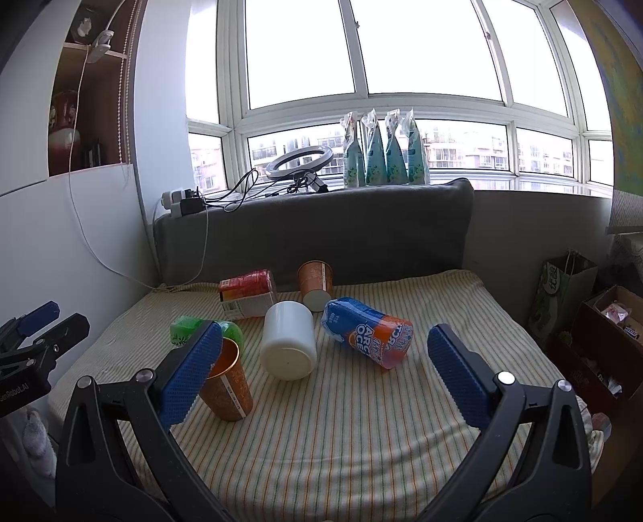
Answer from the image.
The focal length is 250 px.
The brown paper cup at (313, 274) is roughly 5.8 cm across.
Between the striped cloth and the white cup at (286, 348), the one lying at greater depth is the white cup.
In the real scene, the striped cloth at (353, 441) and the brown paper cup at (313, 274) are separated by 30.5 cm, point to point.
